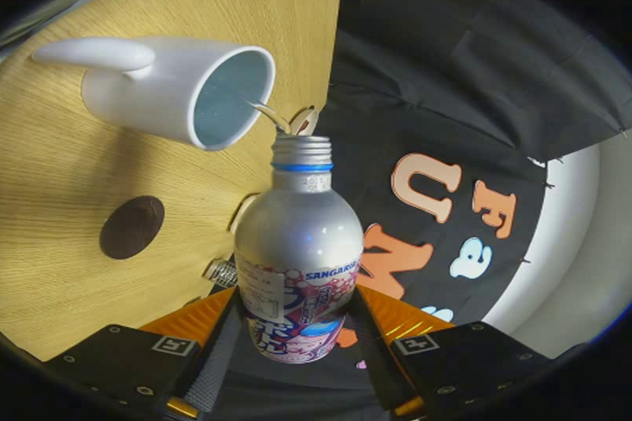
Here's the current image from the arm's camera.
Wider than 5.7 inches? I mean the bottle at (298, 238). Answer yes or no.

no

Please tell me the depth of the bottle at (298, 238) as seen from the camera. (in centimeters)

10.4 centimeters from the camera.

